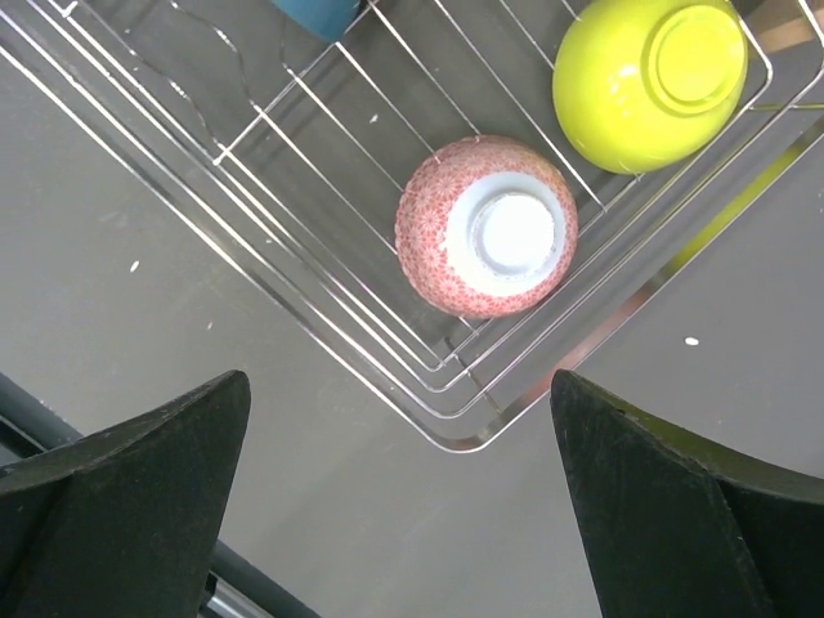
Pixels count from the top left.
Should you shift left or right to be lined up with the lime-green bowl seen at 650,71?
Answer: Right for the lime-green bowl seen at 650,71.
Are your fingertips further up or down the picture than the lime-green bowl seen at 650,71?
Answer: The fingertips are further down in the picture.
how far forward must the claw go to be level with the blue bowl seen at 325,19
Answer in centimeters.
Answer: 18.6 cm in the pointing direction.
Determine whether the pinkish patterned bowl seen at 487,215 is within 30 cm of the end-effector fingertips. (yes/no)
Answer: yes
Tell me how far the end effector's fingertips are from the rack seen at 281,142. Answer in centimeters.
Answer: The rack seen at 281,142 is 23.4 cm away.
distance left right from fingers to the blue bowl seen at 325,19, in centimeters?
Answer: Something like 3.8 cm to the left.
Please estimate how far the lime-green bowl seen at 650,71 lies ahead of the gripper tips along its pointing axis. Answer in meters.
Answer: About 0.183 m, forward only.
